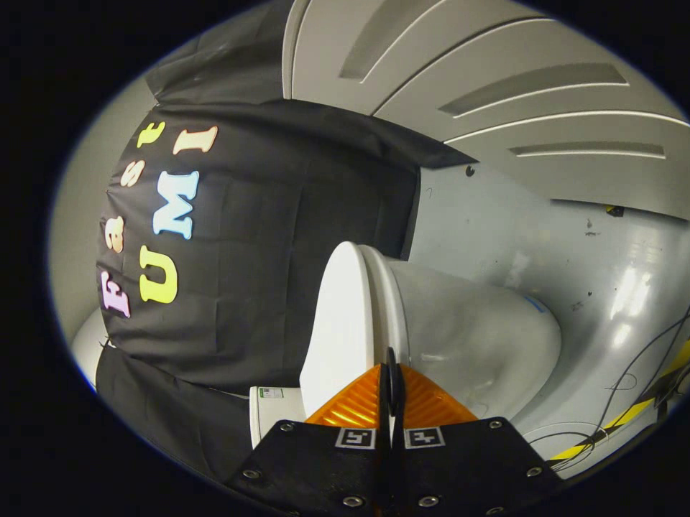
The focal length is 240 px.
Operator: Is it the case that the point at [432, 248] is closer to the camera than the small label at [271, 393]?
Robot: no
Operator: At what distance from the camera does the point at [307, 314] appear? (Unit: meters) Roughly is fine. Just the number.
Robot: 1.06
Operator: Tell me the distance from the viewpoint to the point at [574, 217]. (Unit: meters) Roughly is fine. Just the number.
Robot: 0.31
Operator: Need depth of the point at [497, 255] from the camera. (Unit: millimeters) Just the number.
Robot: 528
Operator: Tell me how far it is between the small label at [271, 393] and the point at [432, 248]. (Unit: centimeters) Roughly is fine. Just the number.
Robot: 76
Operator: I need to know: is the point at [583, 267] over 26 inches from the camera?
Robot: no
